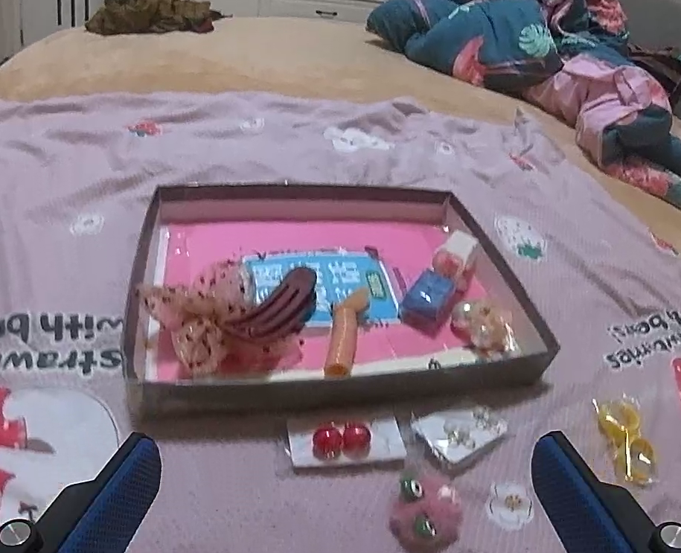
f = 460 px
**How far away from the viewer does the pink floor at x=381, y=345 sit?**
Approximately 34.0cm.

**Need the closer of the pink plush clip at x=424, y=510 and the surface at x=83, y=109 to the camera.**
The pink plush clip at x=424, y=510.

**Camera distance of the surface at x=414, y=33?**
Approximately 124.8cm.

